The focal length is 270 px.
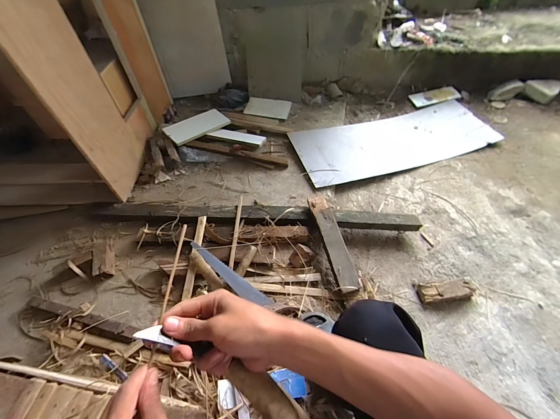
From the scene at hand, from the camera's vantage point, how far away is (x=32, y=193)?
1.080m

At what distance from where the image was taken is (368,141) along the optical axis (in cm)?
128.1

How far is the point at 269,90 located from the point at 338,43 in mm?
434

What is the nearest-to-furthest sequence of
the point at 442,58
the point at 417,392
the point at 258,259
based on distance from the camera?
the point at 417,392 < the point at 258,259 < the point at 442,58

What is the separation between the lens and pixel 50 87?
0.736m

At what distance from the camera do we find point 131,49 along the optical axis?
1164 millimetres

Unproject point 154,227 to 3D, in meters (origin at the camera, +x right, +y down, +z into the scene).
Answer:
(-0.451, 0.065, 0.965)

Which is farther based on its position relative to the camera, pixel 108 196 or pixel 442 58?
pixel 442 58

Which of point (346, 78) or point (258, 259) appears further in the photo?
point (346, 78)

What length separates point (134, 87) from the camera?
3.755ft

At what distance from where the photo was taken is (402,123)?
1.395 m

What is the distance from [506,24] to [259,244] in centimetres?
181.5

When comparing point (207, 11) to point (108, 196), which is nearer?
point (108, 196)

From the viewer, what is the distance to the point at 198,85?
1.472 m

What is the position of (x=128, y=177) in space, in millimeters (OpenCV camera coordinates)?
(-608, -131, 1077)

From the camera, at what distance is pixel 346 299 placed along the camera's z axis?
832mm

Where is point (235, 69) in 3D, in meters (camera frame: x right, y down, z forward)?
(-0.245, -0.768, 1.466)

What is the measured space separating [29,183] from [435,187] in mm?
1697

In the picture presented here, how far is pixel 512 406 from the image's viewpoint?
2.215 feet

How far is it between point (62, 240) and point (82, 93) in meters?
0.532

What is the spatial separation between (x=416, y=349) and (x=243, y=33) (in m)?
1.544

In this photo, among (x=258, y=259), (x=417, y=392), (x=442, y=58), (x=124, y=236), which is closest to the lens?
(x=417, y=392)

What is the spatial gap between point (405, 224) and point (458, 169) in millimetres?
501
